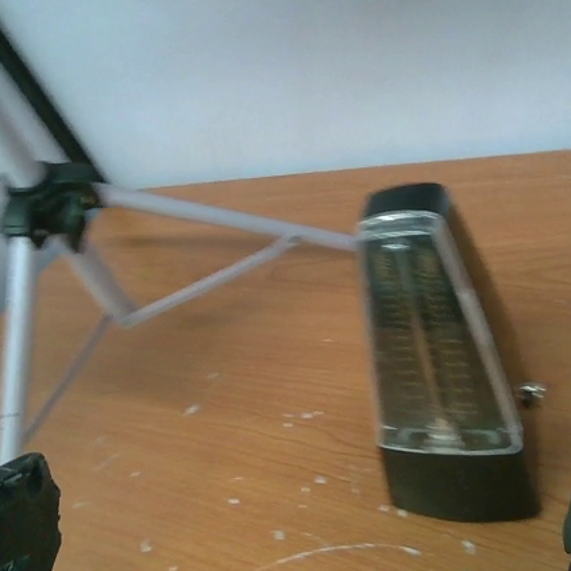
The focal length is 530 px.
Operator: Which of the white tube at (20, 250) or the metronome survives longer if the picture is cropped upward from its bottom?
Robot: The white tube
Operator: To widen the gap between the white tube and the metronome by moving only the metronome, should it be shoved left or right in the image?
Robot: Right
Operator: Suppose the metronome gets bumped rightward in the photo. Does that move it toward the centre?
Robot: No
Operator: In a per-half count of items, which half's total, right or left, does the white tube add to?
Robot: Left
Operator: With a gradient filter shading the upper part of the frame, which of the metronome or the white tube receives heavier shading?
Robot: The white tube
